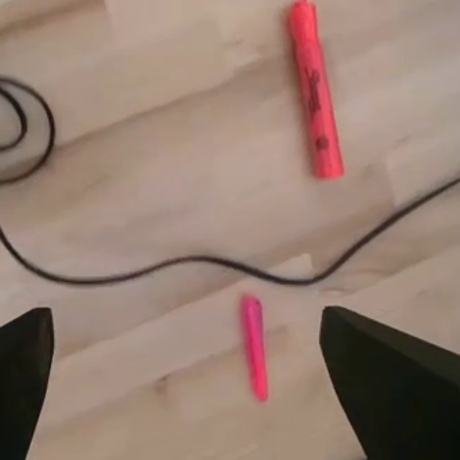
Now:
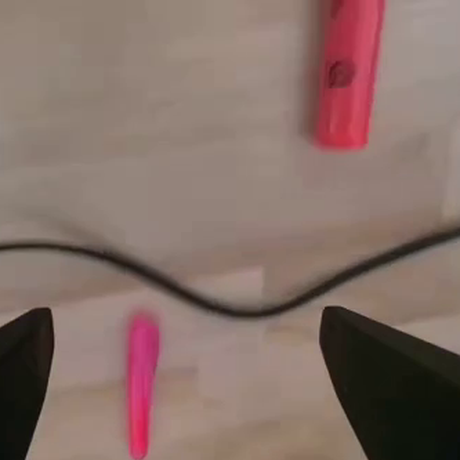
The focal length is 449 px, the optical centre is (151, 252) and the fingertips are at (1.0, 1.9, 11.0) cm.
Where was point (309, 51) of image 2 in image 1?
[303, 136]
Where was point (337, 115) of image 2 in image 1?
[326, 163]
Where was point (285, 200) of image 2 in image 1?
[309, 212]
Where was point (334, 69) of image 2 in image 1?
[319, 141]
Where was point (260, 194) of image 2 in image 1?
[295, 211]
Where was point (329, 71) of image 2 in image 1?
[316, 142]
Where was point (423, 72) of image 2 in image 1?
[360, 134]
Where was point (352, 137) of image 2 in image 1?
[336, 172]
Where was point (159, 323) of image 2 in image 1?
[258, 299]
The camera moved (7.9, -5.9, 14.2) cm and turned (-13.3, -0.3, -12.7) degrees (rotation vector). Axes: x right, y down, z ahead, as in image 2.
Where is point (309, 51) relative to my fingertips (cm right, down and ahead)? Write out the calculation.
Match in image 1: (303, 136)
Lens distortion: small
With the camera's turn undone = (303, 136) rotated by (13.3, 0.3, 12.7) degrees = (354, 58)
Shift in x = 354 - 309 = 45 px
Pixels from centre = 354 - 151 = 203 px
Depth = (focal length * move right - pixels from centre * move ahead) / shift = (449 * 7.9 - 203 * 14.2) / 45 = (3547.1 - 2882.6) / 45 = 664.5 / 45 = 14.8 cm
Right of the camera = (x - centre x) * depth / focal length = (309 - 151) * 14.8 / 449 = 5.2 cm
Down from the camera = (y - centre y) * depth / focal length = (51 - 252) * 14.8 / 449 = -6.6 cm
Offset = (right, down, depth) - fingertips = (5.2, -6.6, 14.8) - (1.0, 1.9, 11.0) = (4.2, -8.5, 3.8) cm
Would the fingertips close on that exact spot? no
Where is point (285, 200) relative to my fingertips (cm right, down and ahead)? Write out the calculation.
Match in image 1: (309, 212)
Lens distortion: small
With the camera's turn undone = (309, 212) rotated by (13.3, 0.3, 12.7) degrees = (335, 142)
Shift in y = 142 - 200 = -58 px
Pixels from centre = 142 - 252 = -110 px
Depth = (focal length * move down - pixels from centre * move ahead) / shift = (449 * (-5.9) - (-110) * 14.2) / (-58) = (-2649.1 - (-1562)) / (-58) = -1087.1 / (-58) = 18.7 cm
Right of the camera = (x - centre x) * depth / focal length = (285 - 151) * 18.7 / 449 = 5.6 cm
Down from the camera = (y - centre y) * depth / focal length = (200 - 252) * 18.7 / 449 = -2.2 cm
Offset = (right, down, depth) - fingertips = (5.6, -2.2, 18.7) - (1.0, 1.9, 11.0) = (4.6, -4.1, 7.7) cm
Would the fingertips close on that exact spot? no
